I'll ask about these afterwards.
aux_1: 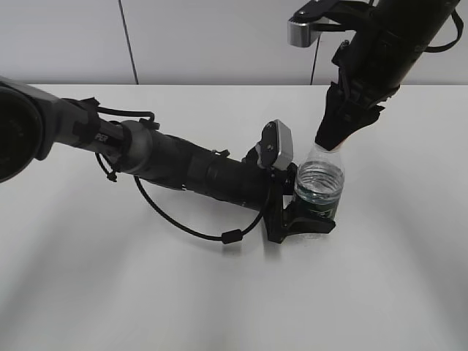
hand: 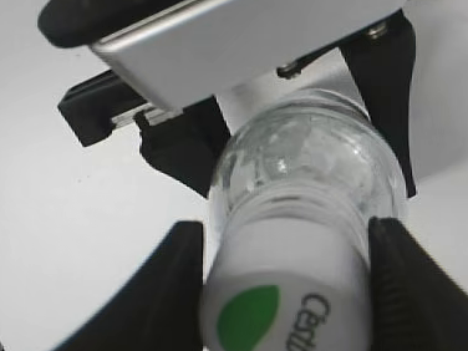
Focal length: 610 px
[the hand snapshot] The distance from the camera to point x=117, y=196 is 301mm.
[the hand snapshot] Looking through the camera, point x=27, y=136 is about 304mm away.
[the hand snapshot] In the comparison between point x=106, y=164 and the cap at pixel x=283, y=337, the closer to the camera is the cap at pixel x=283, y=337.
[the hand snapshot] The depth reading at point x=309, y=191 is 121mm.
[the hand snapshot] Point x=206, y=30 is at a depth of 125mm.
